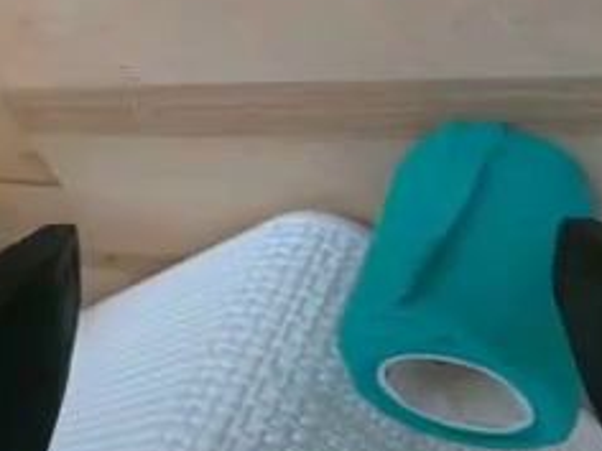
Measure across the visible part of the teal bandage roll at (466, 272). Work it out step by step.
Real size ≈ 6.7 cm
Edges: (455, 441), (476, 123)
Apparent size = √((476 − 455)² + (441 − 123)²) = 319 px
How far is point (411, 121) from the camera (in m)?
0.189
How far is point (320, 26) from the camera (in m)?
0.180
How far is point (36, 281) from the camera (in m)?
0.086
